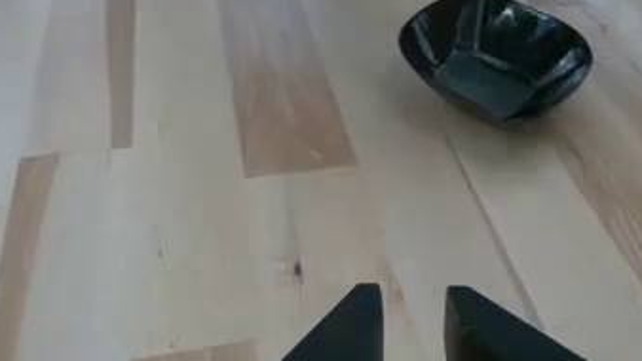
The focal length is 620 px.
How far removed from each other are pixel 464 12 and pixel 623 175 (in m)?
0.10

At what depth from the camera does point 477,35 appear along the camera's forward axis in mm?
282

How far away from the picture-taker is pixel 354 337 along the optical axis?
0.08 metres

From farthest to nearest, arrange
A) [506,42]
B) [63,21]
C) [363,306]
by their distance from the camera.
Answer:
1. [63,21]
2. [506,42]
3. [363,306]

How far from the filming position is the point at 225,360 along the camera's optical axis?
0.19 metres

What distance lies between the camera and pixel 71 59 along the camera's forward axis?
1.001 ft

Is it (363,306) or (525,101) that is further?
(525,101)

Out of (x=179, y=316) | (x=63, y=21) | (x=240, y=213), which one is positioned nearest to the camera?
(x=179, y=316)

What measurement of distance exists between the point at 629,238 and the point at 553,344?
0.18 m

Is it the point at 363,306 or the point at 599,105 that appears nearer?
the point at 363,306

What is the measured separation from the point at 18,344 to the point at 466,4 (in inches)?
9.08

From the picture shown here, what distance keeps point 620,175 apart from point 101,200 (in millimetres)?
212

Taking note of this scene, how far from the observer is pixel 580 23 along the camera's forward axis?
0.35 metres

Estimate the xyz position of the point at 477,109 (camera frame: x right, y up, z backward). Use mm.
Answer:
(70, 32, -272)

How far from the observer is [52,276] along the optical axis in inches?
8.41

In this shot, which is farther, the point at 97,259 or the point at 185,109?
the point at 185,109

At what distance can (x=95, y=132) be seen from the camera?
268 millimetres

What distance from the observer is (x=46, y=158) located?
0.838 ft

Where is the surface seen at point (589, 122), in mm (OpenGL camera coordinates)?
(126, 27, -281)

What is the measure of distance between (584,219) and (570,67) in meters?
0.07

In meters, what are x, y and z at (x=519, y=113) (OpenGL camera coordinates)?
(0.087, 0.029, -0.266)

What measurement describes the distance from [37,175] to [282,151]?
97 millimetres

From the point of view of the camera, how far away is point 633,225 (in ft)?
0.77
